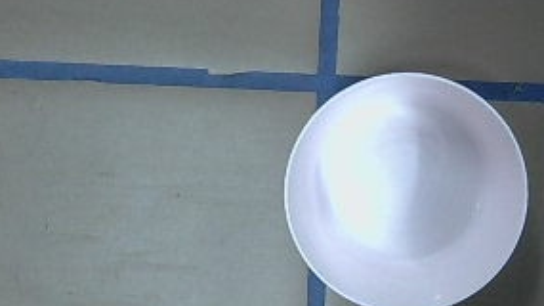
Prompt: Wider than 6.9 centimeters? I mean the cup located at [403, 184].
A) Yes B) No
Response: A)

